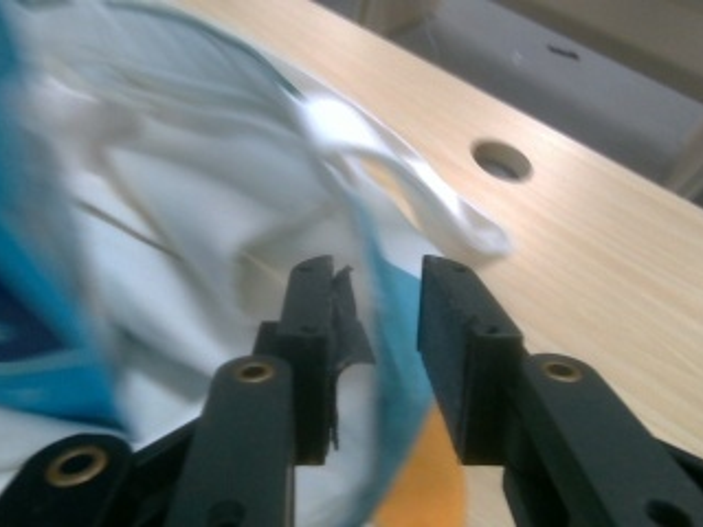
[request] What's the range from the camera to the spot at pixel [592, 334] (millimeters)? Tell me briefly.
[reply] About 292 mm.
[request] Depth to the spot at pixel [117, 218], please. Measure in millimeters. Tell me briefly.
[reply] Somewhere near 251 mm.
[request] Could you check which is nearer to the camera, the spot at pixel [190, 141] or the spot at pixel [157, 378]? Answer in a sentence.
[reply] The spot at pixel [157, 378] is nearer.
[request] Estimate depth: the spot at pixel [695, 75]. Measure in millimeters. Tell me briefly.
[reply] Maybe 1173 mm.
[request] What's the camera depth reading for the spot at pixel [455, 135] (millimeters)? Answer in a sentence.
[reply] That's 397 mm.
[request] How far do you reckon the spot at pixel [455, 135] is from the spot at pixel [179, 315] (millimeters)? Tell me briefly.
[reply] Somewhere around 273 mm.
